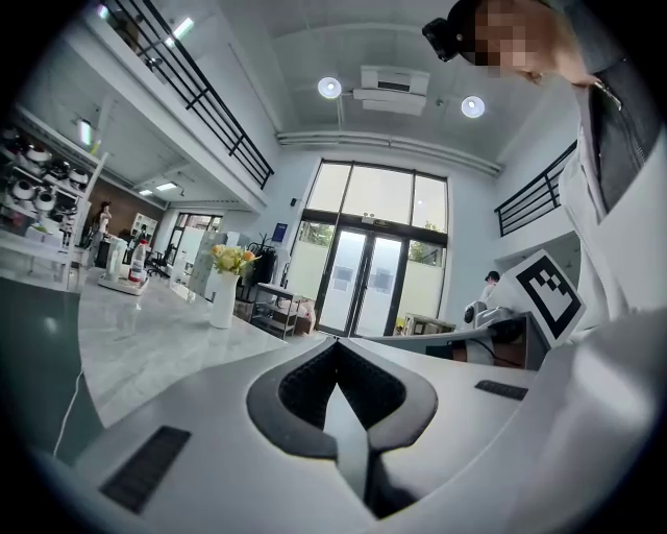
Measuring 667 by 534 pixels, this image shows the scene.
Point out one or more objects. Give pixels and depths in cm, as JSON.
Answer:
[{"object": "vase", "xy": [222, 298], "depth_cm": 77.0}]

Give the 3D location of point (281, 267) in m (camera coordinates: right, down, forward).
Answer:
(-1.724, 0.212, 4.700)

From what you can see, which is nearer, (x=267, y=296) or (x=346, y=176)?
(x=267, y=296)

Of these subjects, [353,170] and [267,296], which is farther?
[353,170]

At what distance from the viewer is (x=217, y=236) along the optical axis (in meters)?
4.778

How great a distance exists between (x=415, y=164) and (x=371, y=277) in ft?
15.031

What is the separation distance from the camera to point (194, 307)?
0.871m

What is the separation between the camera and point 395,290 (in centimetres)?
472.1

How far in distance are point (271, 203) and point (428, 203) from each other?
5.782 meters

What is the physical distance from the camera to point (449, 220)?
465.5cm

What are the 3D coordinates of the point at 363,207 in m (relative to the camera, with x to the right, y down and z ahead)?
(0.891, -1.892, 5.368)

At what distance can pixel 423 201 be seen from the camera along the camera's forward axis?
5084 millimetres

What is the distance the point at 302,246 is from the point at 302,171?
300.2 centimetres

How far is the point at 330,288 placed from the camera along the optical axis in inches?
199.49

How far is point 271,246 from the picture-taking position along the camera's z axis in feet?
15.637

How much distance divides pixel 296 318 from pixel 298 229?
3123 millimetres

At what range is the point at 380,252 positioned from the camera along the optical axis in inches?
198.64
